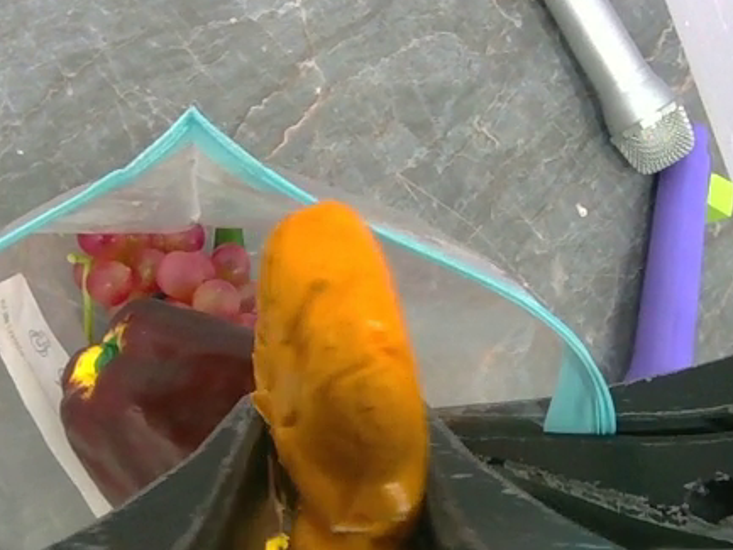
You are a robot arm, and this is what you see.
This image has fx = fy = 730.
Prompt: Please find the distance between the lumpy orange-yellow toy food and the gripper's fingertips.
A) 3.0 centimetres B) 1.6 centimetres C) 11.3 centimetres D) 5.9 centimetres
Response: D

